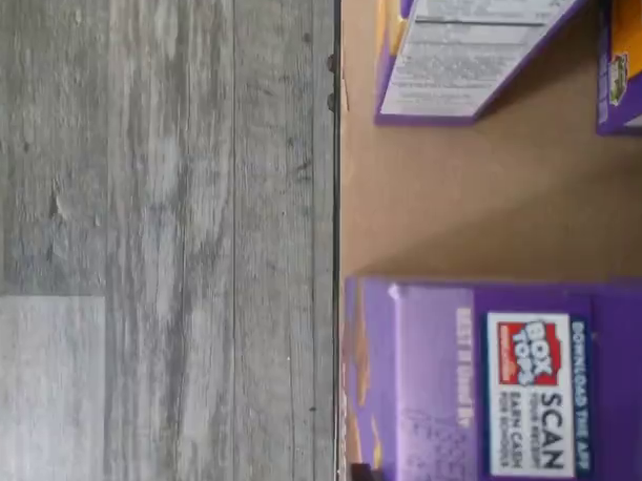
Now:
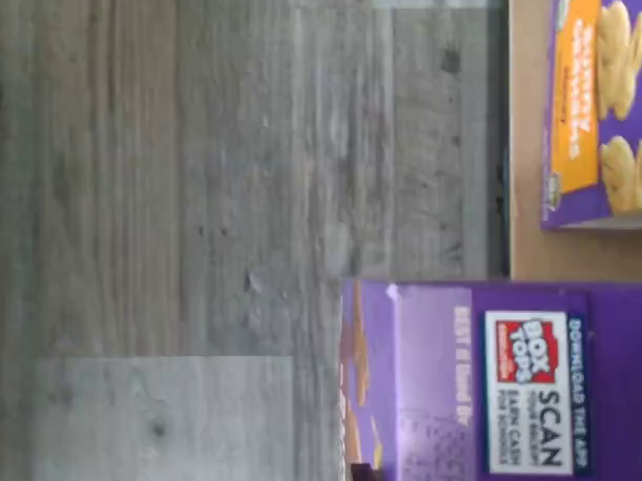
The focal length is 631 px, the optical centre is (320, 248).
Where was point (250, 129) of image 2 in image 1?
[60, 24]
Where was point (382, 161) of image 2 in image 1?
[218, 63]
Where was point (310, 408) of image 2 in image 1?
[126, 358]
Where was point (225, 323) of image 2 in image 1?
[25, 256]
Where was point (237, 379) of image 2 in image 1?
[39, 323]
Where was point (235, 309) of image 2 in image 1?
[38, 239]
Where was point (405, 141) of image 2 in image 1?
[245, 39]
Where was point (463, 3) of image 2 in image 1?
out of view
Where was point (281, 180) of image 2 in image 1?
[95, 84]
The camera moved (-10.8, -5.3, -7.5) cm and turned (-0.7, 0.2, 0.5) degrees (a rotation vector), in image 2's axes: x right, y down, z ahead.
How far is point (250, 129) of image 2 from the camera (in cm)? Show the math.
In image 1: (60, 24)
Lens distortion: small
Without the rotation = (60, 24) rotated by (0.7, -0.2, -0.5) degrees = (54, 17)
Disparity in x = 54 − 250 = -196 px
Pixels from centre = 54 − 320 = -266 px
Depth = (focal length × move right − pixels from centre × move ahead) ÷ disparity = (631 × (-10.8) − (-266) × (-7.5)) ÷ (-196) = (-6814.8 − 1995) ÷ (-196) = -8809.8 ÷ (-196) = 44.9 cm
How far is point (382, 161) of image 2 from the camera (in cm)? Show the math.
In image 1: (218, 63)
Lens distortion: small
Without the rotation = (218, 63) rotated by (0.7, -0.2, -0.5) degrees = (214, 55)
Disparity in x = 214 − 382 = -168 px
Pixels from centre = 214 − 320 = -106 px
Depth = (focal length × move right − pixels from centre × move ahead) ÷ disparity = (631 × (-10.8) − (-106) × (-7.5)) ÷ (-168) = (-6814.8 − 795) ÷ (-168) = -7609.8 ÷ (-168) = 45.3 cm
